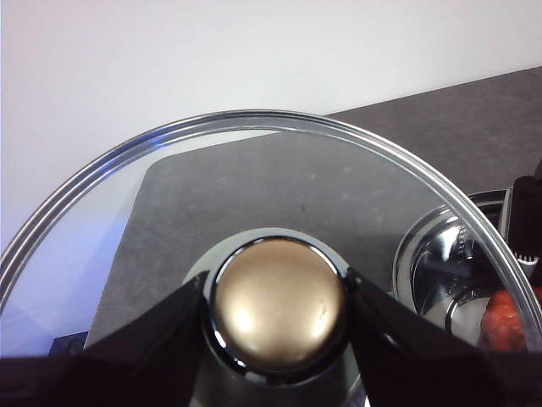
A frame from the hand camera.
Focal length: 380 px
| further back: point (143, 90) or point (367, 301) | Point (143, 90). |
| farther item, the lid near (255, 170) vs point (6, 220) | Point (6, 220). |
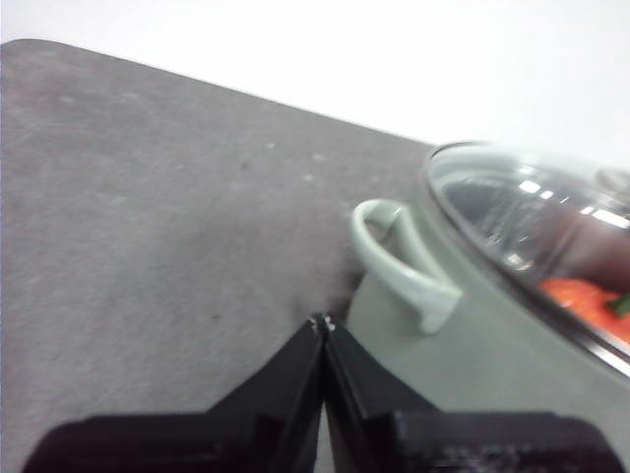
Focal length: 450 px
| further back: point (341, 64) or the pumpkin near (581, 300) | Point (341, 64). |
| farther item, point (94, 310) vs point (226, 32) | Point (226, 32). |
